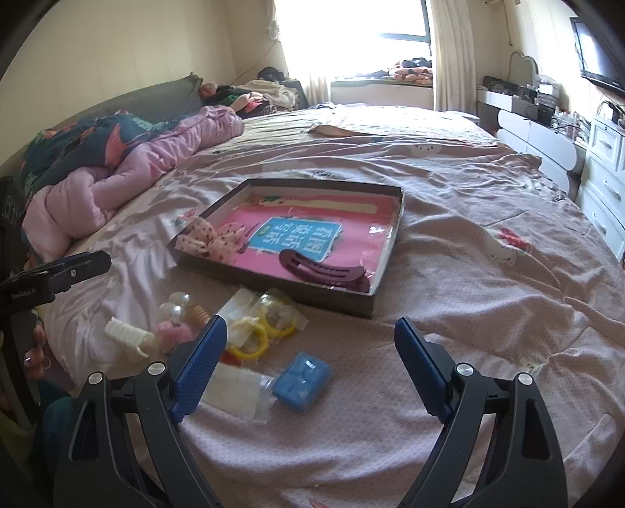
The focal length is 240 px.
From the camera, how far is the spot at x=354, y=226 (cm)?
34.1 centimeters.

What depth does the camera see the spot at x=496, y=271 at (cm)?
23.3 centimeters.

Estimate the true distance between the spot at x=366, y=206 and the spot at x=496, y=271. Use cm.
22.5 centimeters.

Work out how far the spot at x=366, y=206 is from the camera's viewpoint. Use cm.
37.8 centimeters.

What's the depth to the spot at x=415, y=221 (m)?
0.315 meters.

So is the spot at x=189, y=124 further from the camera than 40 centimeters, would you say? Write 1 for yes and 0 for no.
1

